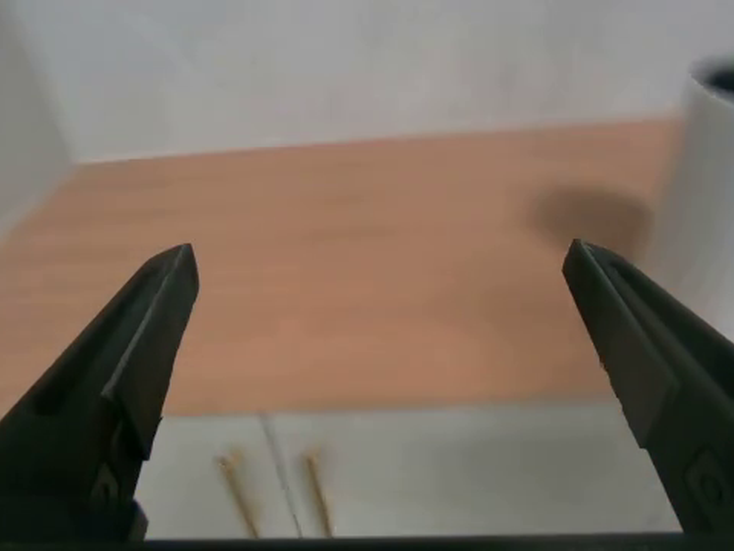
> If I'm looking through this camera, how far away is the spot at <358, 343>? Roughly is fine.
18 inches or so.
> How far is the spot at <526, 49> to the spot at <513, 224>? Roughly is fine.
Around 16 inches.
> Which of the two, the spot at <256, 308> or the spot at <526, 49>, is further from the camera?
That's the spot at <526, 49>.
